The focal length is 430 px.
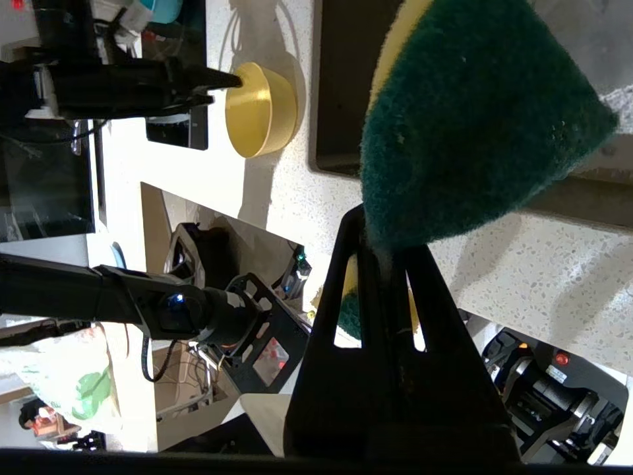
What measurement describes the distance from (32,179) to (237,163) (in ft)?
2.771

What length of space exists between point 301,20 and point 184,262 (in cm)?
217.6

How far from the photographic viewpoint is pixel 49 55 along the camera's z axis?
45.6 cm

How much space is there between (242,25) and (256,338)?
1.586 ft

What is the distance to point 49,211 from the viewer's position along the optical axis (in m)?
1.279

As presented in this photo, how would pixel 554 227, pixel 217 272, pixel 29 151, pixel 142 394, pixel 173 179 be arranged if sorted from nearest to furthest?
pixel 554 227 → pixel 173 179 → pixel 29 151 → pixel 142 394 → pixel 217 272

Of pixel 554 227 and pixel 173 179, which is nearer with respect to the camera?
pixel 554 227

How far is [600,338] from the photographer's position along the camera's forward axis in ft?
0.977

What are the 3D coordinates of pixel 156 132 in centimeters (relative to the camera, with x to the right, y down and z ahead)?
(-34.5, -22.6, 93.1)

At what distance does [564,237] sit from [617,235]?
1.39 inches

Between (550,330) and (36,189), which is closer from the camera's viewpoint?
(550,330)

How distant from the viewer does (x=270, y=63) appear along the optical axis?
58.9cm

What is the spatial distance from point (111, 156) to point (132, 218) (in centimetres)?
20.0

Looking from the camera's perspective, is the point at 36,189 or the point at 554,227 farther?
the point at 36,189

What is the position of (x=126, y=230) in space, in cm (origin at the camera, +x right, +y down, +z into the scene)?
(-56.1, -2.0, 127.7)

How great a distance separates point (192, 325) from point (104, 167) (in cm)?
88.4

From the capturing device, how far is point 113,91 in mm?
481

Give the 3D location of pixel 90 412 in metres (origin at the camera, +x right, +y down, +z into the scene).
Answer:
(-0.813, 0.631, 1.553)

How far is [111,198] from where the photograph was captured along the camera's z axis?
4.305 ft

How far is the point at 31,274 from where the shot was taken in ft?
1.588

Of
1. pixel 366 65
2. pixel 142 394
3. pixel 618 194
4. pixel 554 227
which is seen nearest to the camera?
pixel 554 227

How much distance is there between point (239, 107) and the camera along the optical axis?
617 mm

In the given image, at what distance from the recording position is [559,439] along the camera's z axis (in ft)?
3.045
